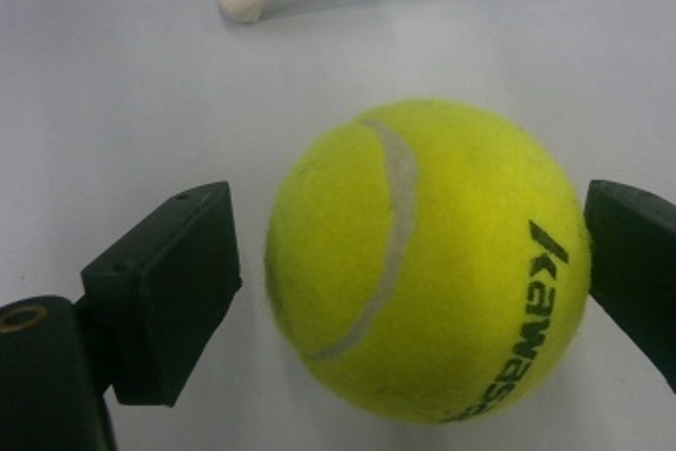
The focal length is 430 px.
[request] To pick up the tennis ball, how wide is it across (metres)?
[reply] 0.06
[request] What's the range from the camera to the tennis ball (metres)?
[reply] 0.06
